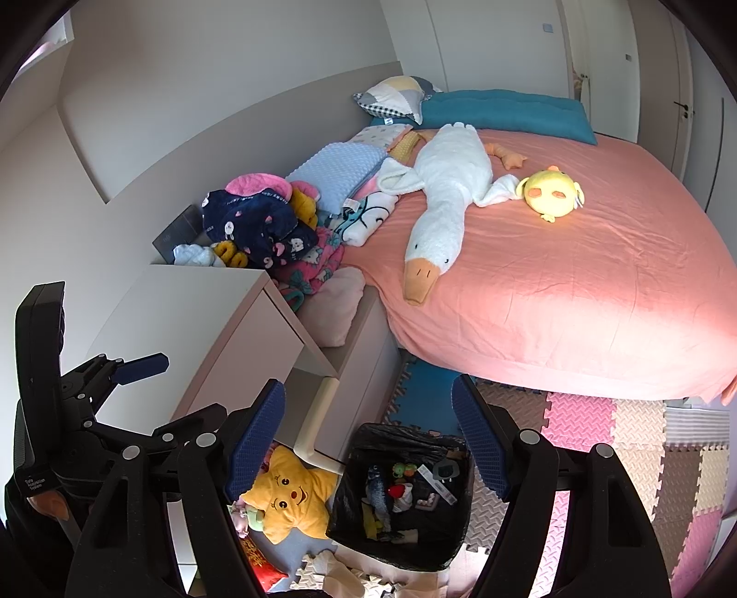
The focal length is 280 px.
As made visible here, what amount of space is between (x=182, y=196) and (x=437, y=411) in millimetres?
1079

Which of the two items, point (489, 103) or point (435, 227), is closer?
point (435, 227)

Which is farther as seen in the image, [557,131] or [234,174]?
[557,131]

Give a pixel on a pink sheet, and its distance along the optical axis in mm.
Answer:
(576, 285), 563 mm

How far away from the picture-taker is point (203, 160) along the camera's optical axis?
0.676m

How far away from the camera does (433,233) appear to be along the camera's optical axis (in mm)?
645

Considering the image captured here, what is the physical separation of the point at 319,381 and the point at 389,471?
1.335 ft

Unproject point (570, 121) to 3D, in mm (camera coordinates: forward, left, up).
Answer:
(1026, -1163, 1081)

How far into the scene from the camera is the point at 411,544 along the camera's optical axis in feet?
1.975

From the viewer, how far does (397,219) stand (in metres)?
0.854

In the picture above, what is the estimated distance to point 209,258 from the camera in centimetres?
54.8

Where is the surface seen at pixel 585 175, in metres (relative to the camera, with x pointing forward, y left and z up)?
(0.831, -0.920, 0.570)

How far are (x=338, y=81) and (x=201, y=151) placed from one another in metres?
0.992

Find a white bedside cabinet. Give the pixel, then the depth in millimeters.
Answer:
[216,313], 358 millimeters

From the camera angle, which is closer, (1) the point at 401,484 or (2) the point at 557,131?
(1) the point at 401,484

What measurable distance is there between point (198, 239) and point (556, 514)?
140.2 centimetres

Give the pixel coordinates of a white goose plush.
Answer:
[442, 198]

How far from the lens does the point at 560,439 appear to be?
706 mm

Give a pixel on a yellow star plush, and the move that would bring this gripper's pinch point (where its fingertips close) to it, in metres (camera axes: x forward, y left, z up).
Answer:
[290,497], offset (0.603, 0.250, -0.564)

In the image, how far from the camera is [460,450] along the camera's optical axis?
2.250 feet

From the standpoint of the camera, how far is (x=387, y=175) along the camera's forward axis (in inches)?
34.96
